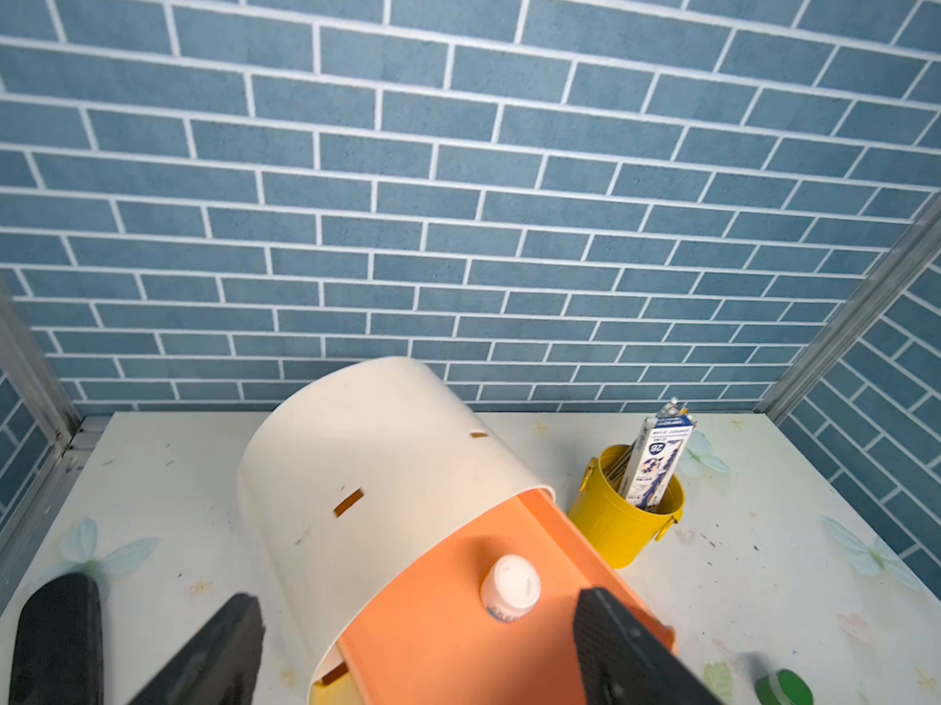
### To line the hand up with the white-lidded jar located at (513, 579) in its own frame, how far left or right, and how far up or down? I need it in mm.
right by 64, then down by 164

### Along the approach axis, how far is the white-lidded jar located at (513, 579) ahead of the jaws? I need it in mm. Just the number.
127

